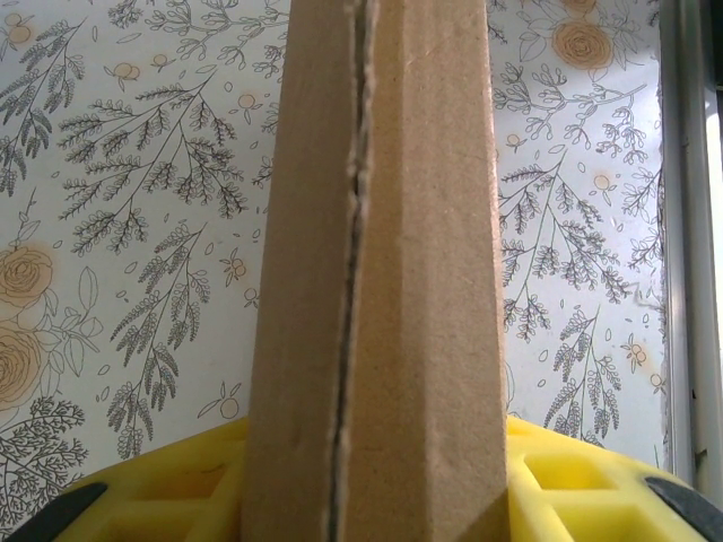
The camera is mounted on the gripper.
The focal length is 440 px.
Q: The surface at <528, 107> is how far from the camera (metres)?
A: 0.256 m
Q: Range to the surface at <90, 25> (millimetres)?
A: 245 mm
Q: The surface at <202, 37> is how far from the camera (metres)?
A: 0.250 m
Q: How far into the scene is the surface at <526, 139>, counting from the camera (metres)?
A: 0.249 m
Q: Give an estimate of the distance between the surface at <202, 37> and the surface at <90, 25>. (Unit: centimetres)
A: 6.2 cm
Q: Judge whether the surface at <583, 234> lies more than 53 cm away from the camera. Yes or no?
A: No
